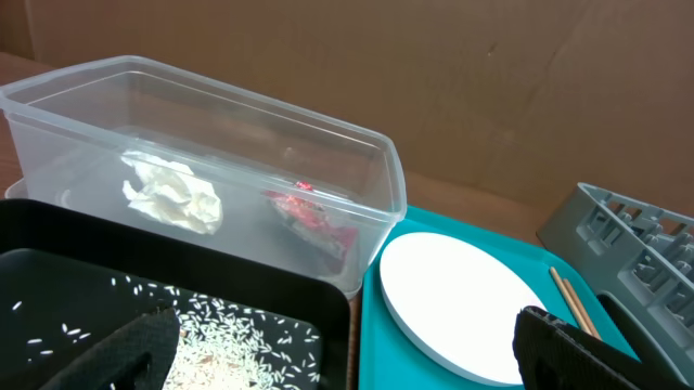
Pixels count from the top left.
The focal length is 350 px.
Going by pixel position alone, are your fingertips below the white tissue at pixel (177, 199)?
yes
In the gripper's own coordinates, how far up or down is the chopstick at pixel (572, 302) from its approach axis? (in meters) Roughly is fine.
down by 0.23 m
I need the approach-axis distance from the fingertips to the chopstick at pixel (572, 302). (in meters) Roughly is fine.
0.26 m
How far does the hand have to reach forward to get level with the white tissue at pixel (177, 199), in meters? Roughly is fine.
0.17 m
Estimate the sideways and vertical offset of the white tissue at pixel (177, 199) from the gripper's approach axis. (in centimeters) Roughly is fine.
left by 13 cm; down by 5 cm
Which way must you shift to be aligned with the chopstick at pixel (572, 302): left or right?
right
